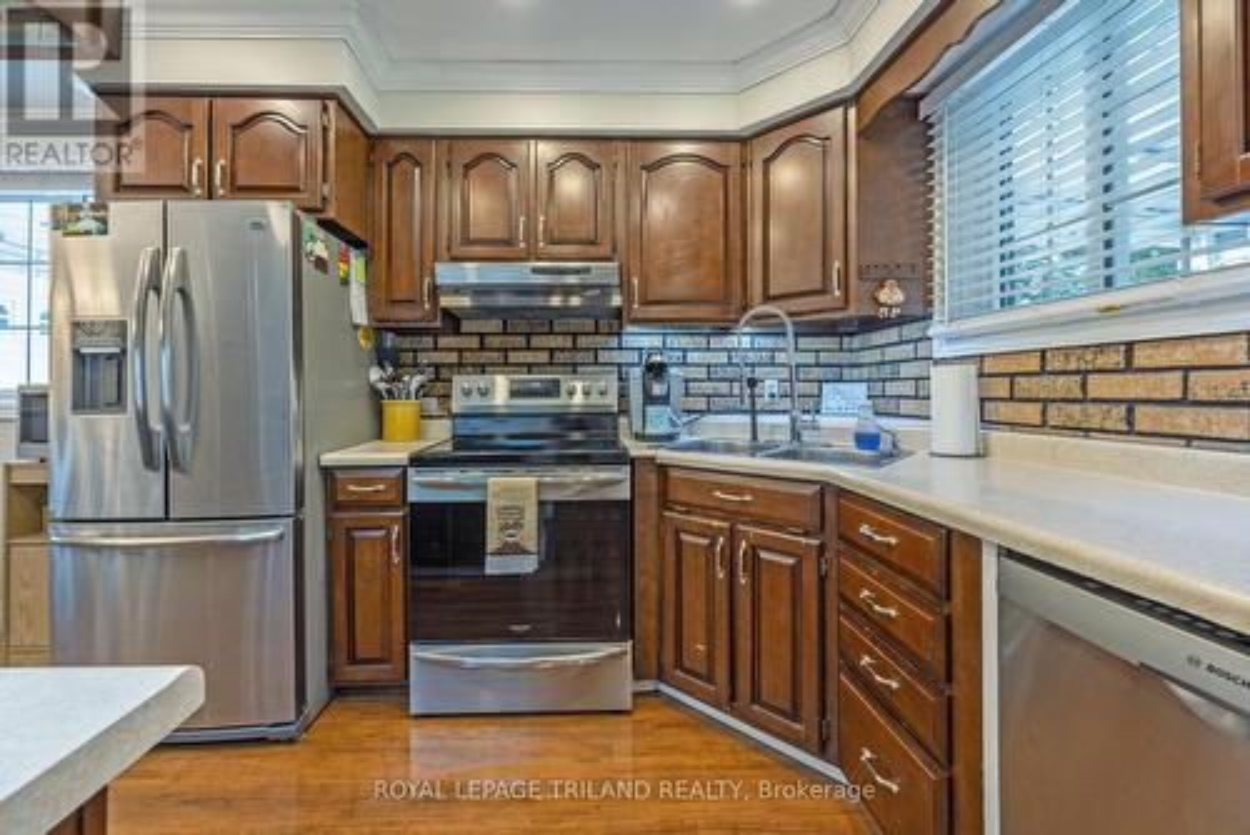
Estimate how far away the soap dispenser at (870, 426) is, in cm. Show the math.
Opposite edges: (868, 400), (868, 452)
Real size ~ 17.9 cm
Size in the image = 452 - 400 = 52 px
Focal length ~ 660 px
Distance from the camera = focal length * real size / size in the image = 660 * 17.9 / 52 = 227.2 cm
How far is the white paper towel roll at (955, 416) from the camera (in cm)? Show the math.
Opposite edges: (954, 362), (954, 457)
Real size ~ 27.8 cm
Size in the image = 457 - 362 = 95 px
Distance from the camera = focal length * real size / size in the image = 660 * 27.8 / 95 = 193.1 cm
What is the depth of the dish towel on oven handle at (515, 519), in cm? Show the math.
Opposite edges: (511, 476), (510, 574)
Real size ~ 34.0 cm
Size in the image = sqrt((511 - 510)**2 + (574 - 476)**2) = 98 px
Distance from the camera = focal length * real size / size in the image = 660 * 34.0 / 98 = 229.0 cm
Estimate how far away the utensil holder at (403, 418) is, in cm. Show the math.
Opposite edges: (400, 399), (400, 442)
Real size ~ 18.4 cm
Size in the image = 442 - 399 = 43 px
Distance from the camera = focal length * real size / size in the image = 660 * 18.4 / 43 = 282.4 cm
